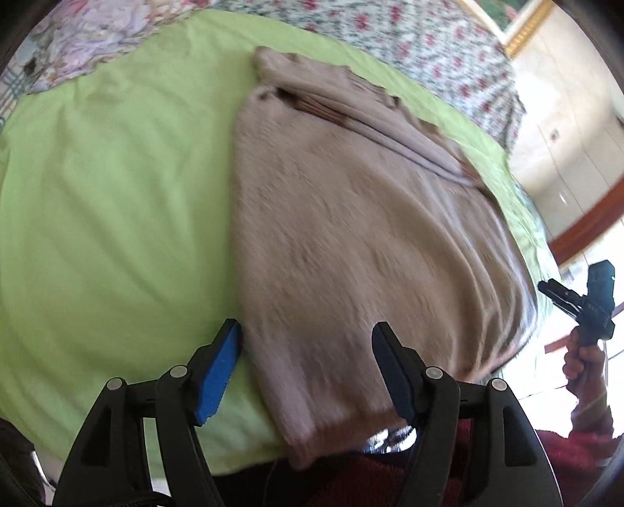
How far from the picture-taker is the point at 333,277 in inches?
5.97

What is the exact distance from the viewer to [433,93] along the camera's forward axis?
53.1 centimetres

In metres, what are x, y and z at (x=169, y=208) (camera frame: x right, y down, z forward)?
(-0.091, -0.037, 0.138)

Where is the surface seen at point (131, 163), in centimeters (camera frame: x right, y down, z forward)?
(-13.5, -7.6, 13.6)

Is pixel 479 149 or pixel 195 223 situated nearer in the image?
pixel 195 223

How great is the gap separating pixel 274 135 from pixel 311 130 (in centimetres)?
5.2

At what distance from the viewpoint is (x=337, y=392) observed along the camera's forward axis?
0.125 metres

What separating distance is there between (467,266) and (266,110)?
25.2 cm

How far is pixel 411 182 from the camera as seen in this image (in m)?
0.245

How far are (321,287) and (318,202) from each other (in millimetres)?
71

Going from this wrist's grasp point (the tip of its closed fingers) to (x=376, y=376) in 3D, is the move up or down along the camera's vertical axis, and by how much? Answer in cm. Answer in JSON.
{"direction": "down", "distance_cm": 3.4}

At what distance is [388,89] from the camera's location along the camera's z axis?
0.437m

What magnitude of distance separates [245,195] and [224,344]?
10.5cm

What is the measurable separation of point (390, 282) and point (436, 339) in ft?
0.195

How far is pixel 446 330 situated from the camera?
16.4cm

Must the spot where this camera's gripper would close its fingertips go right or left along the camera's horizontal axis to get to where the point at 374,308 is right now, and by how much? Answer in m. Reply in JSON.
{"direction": "right", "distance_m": 0.044}

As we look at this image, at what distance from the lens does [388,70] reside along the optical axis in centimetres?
45.2

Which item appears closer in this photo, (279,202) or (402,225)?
(279,202)

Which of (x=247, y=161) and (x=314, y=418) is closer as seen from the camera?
(x=314, y=418)

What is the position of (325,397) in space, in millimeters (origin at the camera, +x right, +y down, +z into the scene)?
(10, 76, 122)

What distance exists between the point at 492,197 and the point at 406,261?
363mm

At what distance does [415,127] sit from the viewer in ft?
1.387

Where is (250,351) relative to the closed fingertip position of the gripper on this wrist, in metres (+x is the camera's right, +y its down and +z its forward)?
(-0.030, 0.011, -0.012)

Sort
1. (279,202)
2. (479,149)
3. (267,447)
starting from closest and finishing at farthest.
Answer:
1. (267,447)
2. (279,202)
3. (479,149)

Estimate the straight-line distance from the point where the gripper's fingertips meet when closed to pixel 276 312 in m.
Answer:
0.019

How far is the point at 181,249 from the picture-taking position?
132 mm

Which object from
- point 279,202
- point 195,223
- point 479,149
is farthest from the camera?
point 479,149
